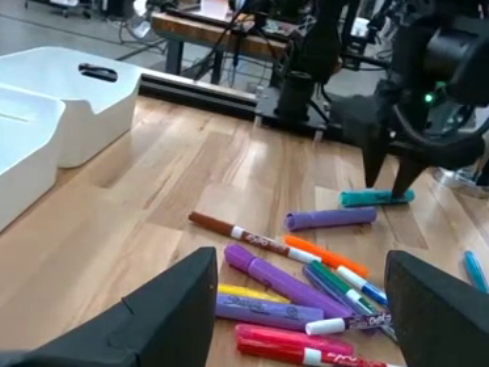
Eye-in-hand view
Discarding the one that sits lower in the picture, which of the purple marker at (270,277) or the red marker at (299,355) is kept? the purple marker
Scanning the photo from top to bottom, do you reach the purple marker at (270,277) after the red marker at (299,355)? no
